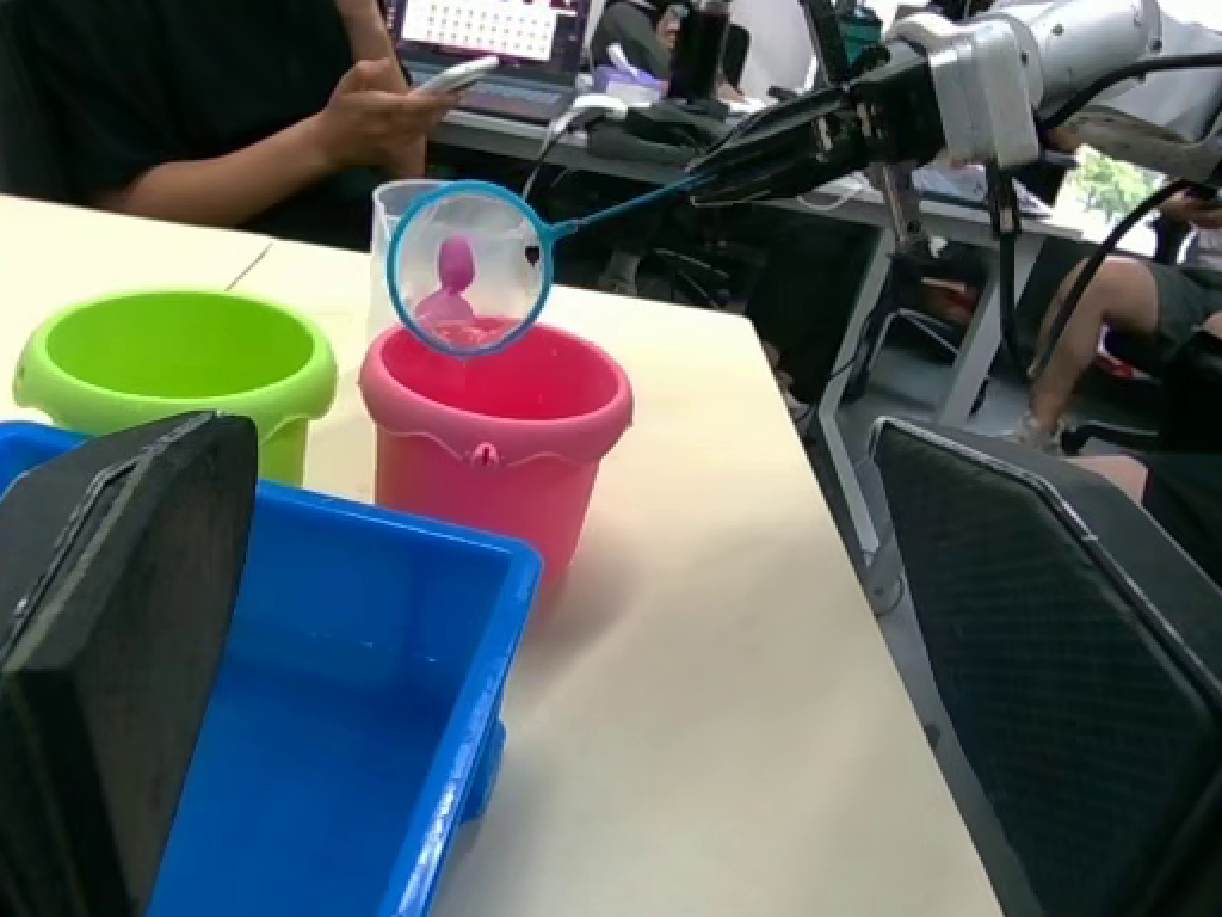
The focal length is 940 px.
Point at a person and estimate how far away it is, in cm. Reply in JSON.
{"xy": [235, 37], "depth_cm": 101.7}
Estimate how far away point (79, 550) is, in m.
0.06
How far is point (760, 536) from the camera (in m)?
0.48
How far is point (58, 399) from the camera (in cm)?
33.7
